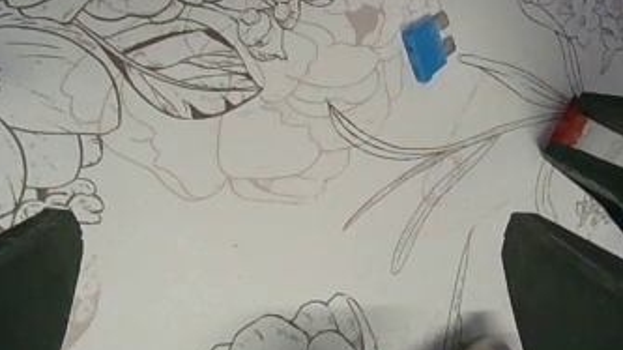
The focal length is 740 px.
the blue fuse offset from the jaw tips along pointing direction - 9.8 cm
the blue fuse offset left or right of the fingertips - right 5.0 cm
